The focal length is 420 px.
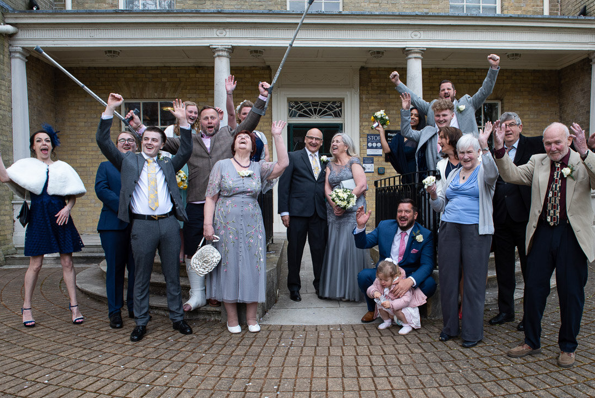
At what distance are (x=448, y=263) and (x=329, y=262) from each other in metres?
1.54

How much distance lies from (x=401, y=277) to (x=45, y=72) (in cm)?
954

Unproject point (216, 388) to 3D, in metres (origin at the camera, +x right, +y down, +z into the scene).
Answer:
(-0.58, 1.35, 3.00)

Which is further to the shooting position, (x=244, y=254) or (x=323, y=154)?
(x=323, y=154)

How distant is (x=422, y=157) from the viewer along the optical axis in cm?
479

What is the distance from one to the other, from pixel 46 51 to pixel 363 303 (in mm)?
8682

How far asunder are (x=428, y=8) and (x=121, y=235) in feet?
29.8

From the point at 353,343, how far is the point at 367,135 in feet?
23.5

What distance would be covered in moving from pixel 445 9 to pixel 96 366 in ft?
34.0

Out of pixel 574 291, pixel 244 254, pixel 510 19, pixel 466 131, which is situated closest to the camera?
pixel 574 291

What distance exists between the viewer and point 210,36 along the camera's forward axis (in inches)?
334

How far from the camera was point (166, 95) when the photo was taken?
10201mm

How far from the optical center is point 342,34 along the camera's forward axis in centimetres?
856

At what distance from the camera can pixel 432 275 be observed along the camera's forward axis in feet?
14.3

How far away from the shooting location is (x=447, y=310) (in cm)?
380

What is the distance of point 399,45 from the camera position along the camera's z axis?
28.1 ft

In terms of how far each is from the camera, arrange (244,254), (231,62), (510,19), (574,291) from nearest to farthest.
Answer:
(574,291) → (244,254) → (510,19) → (231,62)

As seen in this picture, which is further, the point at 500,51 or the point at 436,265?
the point at 500,51

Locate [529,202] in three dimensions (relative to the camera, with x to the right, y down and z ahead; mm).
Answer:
(2235, 37, 3939)

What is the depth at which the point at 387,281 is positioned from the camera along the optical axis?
401cm

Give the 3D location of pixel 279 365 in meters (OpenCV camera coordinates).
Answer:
(-0.14, 1.34, 3.35)

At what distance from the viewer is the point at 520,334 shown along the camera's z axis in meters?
3.92
